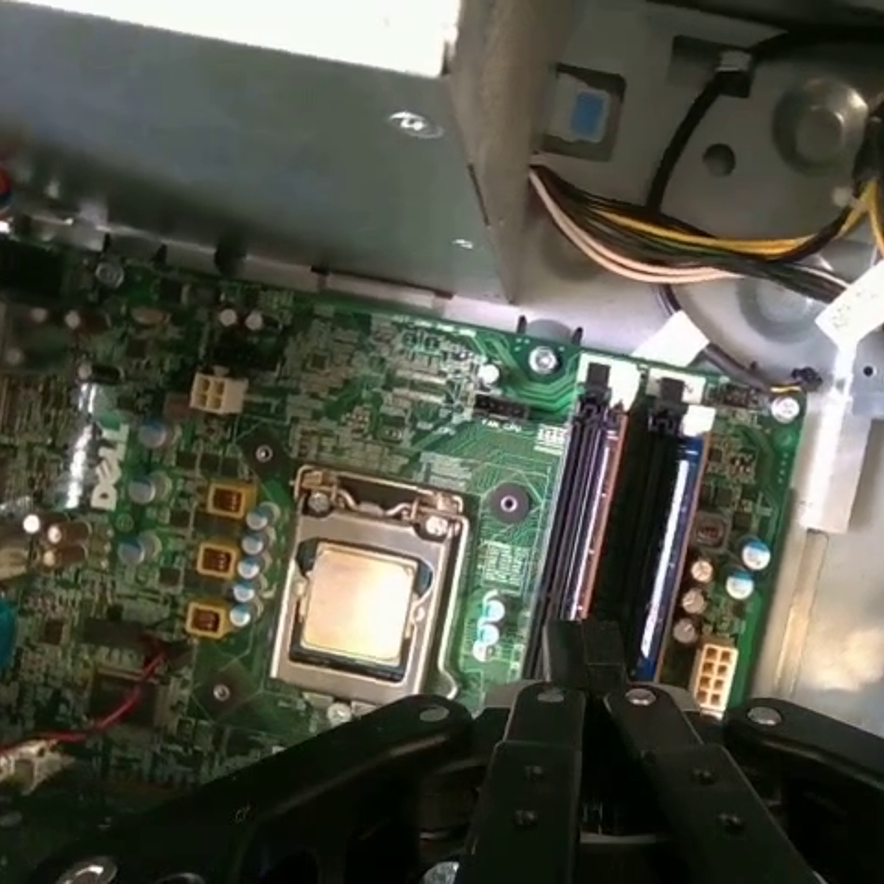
Hey, how wide's the processor socket at column 372, row 571 (centimetres)?
=> 5.0
what depth is the processor socket at column 372, row 571 at
Use centimetres.
=> 21.4
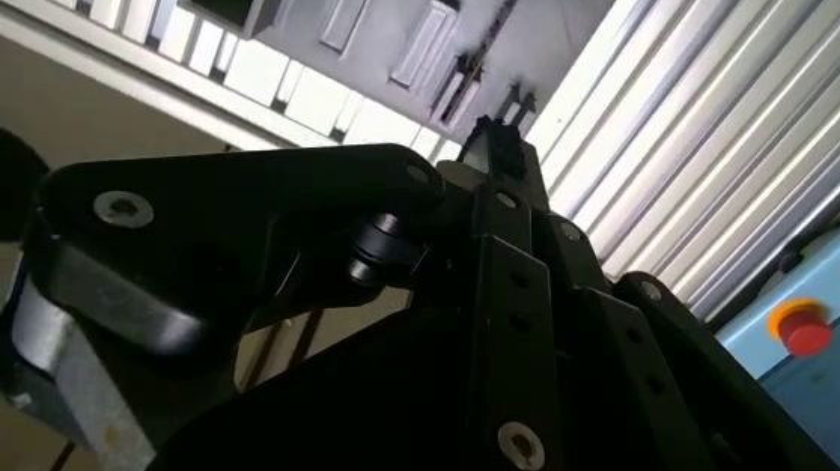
Hey, how wide's the red button (centimetres)?
=> 2.7
what depth is the red button at
Use centimetres.
=> 36.9
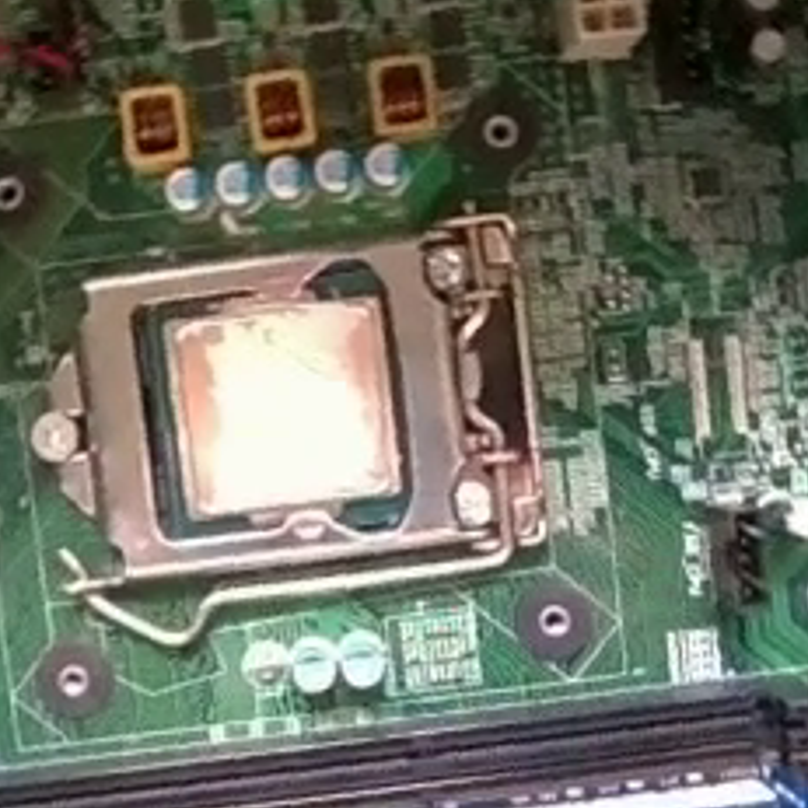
what depth is the processor socket at column 302, row 421 at
Use centimetres.
=> 20.7
